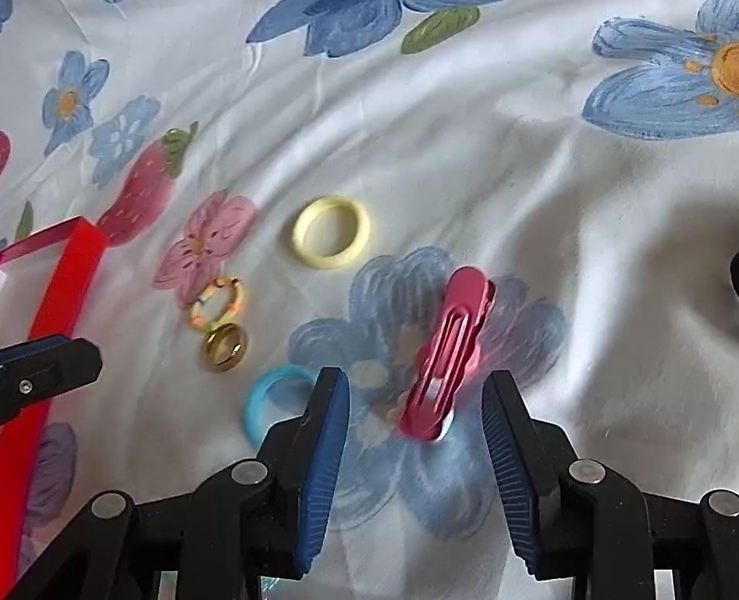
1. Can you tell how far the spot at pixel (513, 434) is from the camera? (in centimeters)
9.1 centimeters
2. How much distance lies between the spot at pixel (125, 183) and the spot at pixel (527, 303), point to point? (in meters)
0.369 meters
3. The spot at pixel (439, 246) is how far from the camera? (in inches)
7.2 inches
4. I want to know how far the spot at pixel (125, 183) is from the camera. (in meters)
0.381 meters
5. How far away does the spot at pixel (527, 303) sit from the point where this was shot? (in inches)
6.0 inches
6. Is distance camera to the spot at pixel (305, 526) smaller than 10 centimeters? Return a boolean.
true
